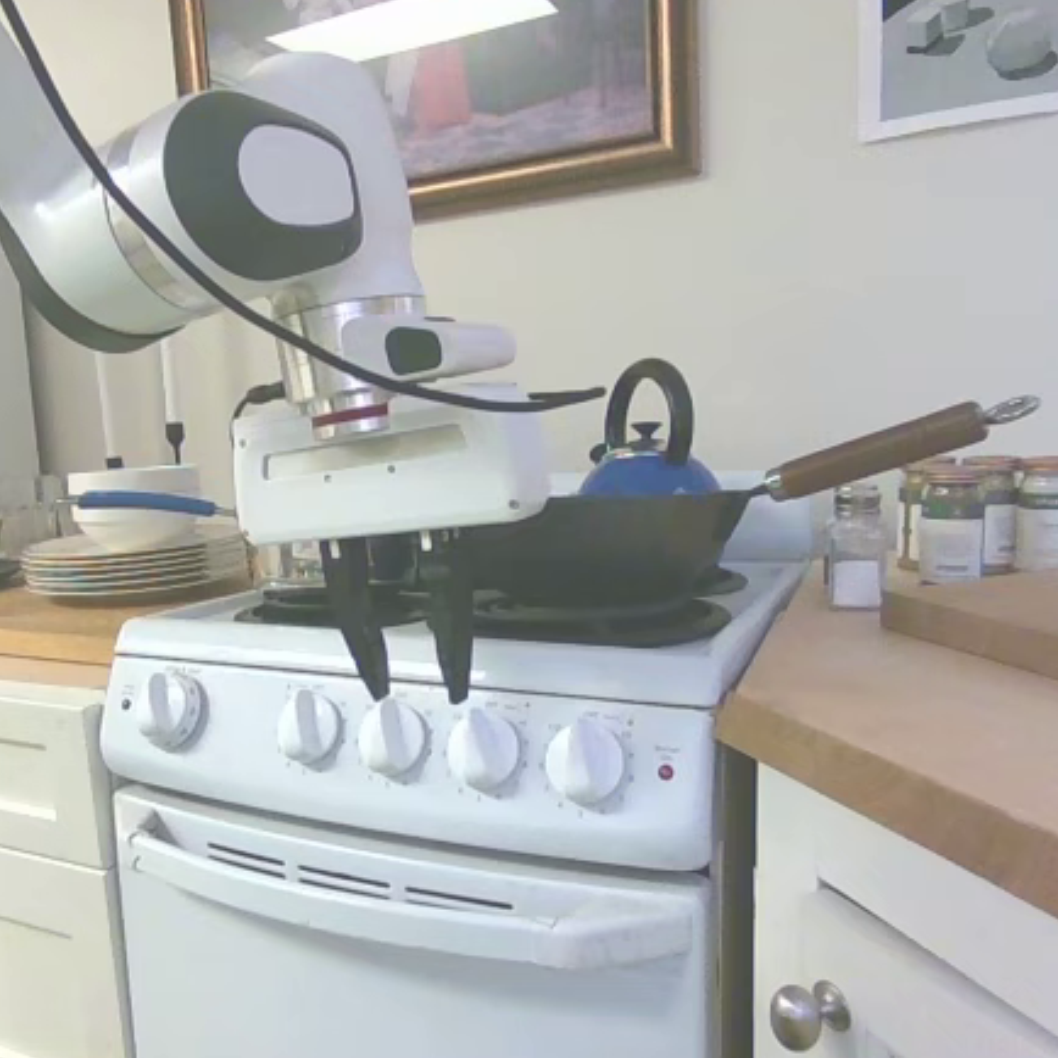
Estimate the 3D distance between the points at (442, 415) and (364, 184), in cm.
12.5
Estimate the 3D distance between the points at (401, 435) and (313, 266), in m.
0.103
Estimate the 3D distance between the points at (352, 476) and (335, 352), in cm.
7.3
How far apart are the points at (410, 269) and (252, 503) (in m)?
0.170
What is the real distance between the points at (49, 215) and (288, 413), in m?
0.161
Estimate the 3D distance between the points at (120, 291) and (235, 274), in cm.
7.0
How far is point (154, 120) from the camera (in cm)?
43.5
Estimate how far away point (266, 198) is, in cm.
43.0
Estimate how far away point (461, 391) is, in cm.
48.5
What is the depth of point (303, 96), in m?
0.478
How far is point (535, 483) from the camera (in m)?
0.496
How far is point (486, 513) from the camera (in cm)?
50.0
